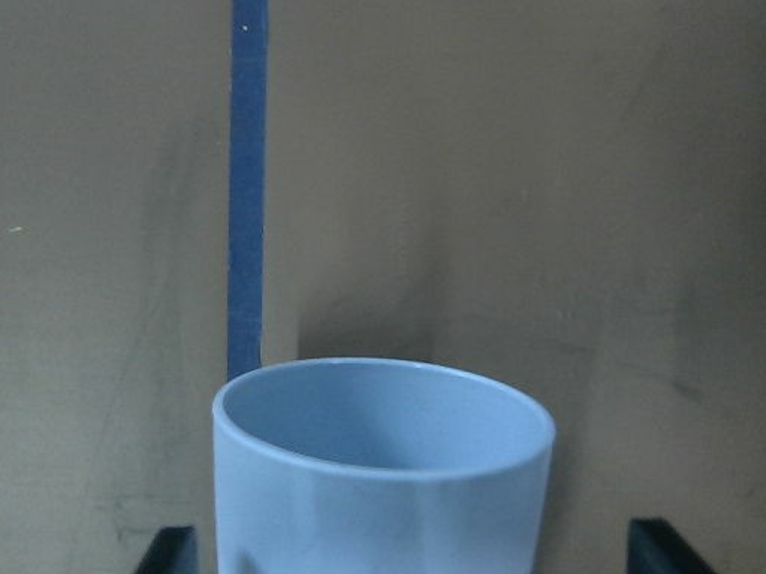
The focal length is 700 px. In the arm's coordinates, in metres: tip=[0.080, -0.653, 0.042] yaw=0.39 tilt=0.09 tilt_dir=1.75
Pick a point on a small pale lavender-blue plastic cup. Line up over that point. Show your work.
Small pale lavender-blue plastic cup: pixel (380, 483)
Going straight down, the gripper lands at: (408, 537)
Gap right in the picture ≈ -0.007 m
Gap up in the picture ≈ 0.021 m
Picture right, in the arm's axes = (cos(yaw), sin(yaw)) = (cos(0.39), sin(0.39)) = (0.925, 0.380)
Picture up, in the arm's axes = (-sin(yaw), cos(yaw)) = (-0.380, 0.925)
Move = gap right * picture right + gap up * picture up = -0.007 * (0.925, 0.380) + 0.021 * (-0.380, 0.925) = (-0.014, 0.017) m
Target = tip + move = (0.080, -0.653) + (-0.014, 0.017) = (0.066, -0.636) m
Length of the move = sqrt((-0.014)^2 + 0.017^2) = 0.022 m
Lined up to begin with (within 0.02 m)? 0.022 >= 0.02, so no
